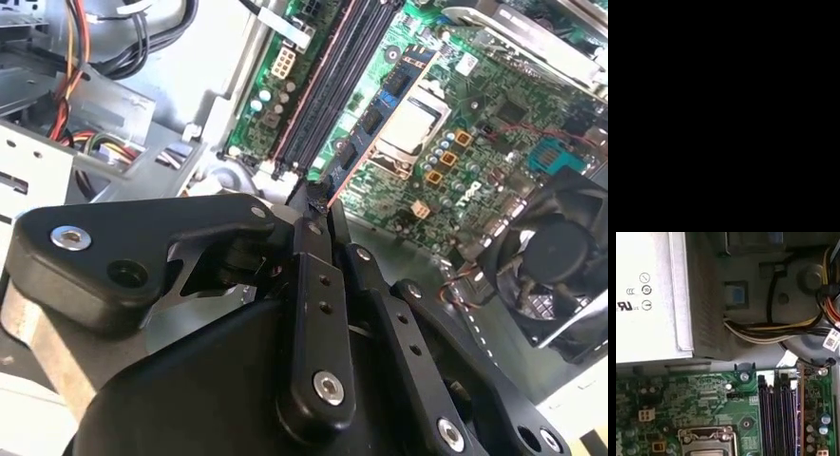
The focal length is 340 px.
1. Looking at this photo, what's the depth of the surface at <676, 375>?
It's about 32.5cm away.
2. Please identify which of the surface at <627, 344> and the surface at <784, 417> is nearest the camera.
The surface at <627, 344>, I think.
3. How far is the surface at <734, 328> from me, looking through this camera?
Somewhere near 30.5cm.
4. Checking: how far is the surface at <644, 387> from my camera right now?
32.6cm.
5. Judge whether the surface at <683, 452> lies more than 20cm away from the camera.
Yes.
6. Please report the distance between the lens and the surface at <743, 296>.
I'd say 32.9cm.
